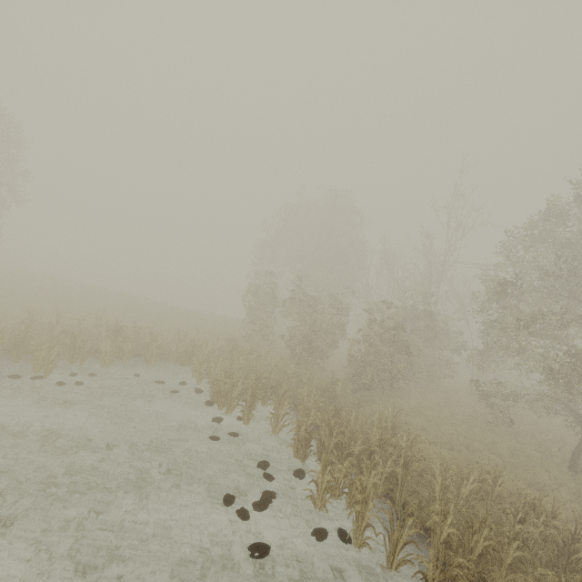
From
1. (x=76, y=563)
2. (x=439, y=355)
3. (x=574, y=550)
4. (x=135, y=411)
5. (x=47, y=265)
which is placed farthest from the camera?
(x=47, y=265)

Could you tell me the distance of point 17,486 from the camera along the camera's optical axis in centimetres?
709

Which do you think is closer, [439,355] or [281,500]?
[281,500]

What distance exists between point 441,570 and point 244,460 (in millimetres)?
6154

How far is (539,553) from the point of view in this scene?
7.64 metres

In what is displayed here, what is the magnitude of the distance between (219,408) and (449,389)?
57.6 feet

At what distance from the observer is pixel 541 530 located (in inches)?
305

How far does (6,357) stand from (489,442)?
22471 mm

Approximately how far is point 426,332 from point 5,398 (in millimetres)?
21978

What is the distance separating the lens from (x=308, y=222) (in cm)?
3497

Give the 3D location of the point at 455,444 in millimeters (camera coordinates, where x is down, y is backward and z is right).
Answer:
(6981, -13258, 7478)

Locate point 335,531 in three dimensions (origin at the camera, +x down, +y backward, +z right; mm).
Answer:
(6512, -7879, 1194)

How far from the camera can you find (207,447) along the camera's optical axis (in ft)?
33.3

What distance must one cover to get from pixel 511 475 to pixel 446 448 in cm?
242

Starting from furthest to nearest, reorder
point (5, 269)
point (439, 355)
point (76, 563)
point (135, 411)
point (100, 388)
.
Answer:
point (5, 269), point (439, 355), point (100, 388), point (135, 411), point (76, 563)

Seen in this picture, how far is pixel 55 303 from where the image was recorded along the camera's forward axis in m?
21.6

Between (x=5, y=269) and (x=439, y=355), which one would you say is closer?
(x=439, y=355)

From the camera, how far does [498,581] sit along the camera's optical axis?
261 inches

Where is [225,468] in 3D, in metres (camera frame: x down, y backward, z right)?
(5.72, -9.36, -2.09)

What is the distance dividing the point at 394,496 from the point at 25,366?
15210 mm

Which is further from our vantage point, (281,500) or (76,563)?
(281,500)

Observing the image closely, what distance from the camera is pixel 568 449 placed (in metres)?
15.7
